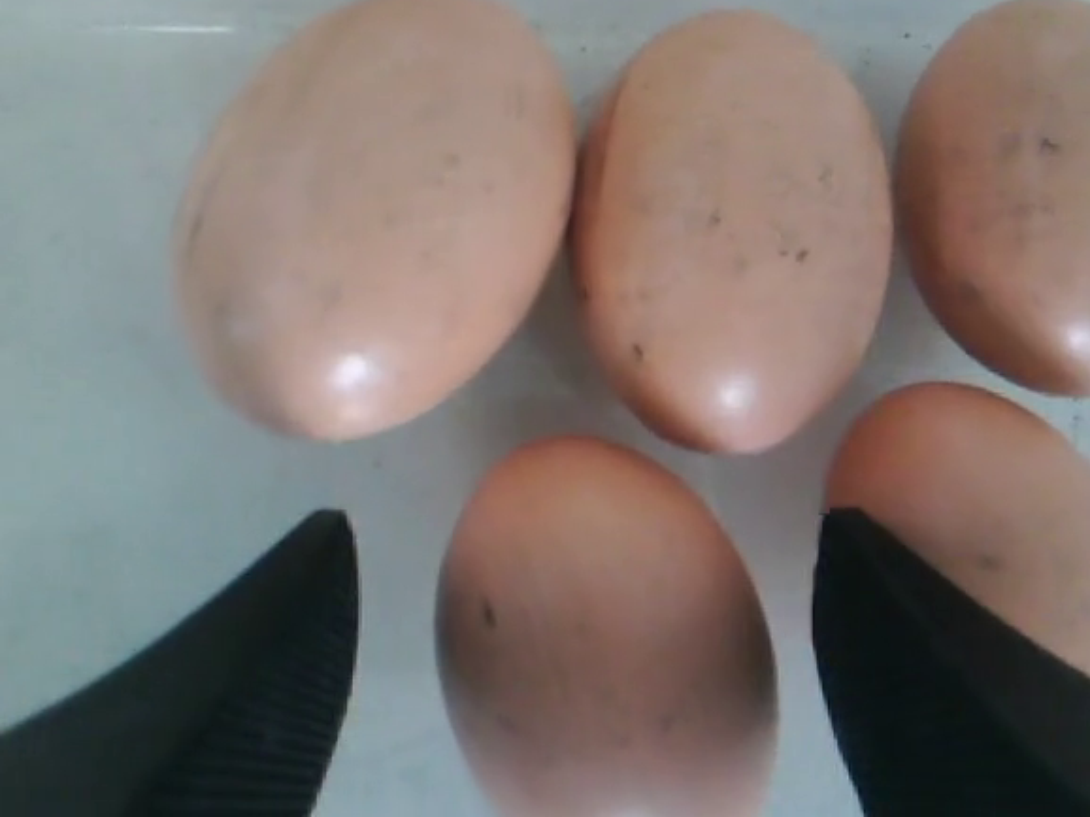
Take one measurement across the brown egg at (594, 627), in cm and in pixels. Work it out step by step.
True span: about 3.9 cm
Endpoints: (436, 627), (766, 627)
Span in pixels = 766 - 436 = 330 px
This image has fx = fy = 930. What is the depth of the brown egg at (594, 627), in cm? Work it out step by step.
Depth = focal length * true span / span in pixels = 930 * 3.9 / 330 = 11.0 cm
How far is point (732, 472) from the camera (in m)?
0.154
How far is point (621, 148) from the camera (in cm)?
10.9
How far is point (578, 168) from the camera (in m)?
0.113
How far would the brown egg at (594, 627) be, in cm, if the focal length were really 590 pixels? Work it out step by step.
Depth = focal length * true span / span in pixels = 590 * 3.9 / 330 = 7.0 cm
